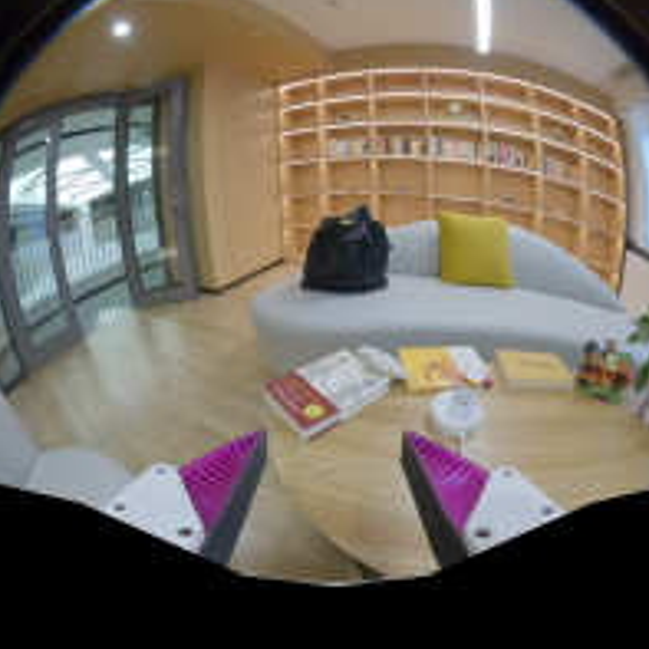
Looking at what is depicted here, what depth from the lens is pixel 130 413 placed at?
1102mm

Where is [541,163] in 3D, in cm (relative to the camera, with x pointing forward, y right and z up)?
(179.2, 205.7, 155.9)

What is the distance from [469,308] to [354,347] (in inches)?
19.56

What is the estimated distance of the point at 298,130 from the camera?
253.3 centimetres

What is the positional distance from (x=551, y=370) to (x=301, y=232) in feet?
10.10

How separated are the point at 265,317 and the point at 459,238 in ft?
3.27

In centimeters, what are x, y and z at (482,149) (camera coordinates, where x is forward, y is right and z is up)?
(208.9, 151.2, 170.4)

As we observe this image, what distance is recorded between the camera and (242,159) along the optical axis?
2.27 meters

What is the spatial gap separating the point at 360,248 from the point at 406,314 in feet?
1.09

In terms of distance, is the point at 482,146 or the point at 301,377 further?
the point at 482,146

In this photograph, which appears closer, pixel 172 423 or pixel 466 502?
pixel 466 502

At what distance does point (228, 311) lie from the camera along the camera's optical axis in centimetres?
209.7

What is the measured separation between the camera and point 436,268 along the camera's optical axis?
140.9 centimetres

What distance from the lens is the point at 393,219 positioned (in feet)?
9.11

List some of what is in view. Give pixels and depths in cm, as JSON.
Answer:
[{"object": "counter", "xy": [495, 459], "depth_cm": 38.2}]

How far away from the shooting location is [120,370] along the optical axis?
1413 mm

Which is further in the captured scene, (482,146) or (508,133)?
(482,146)

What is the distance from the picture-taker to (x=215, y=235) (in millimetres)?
2261
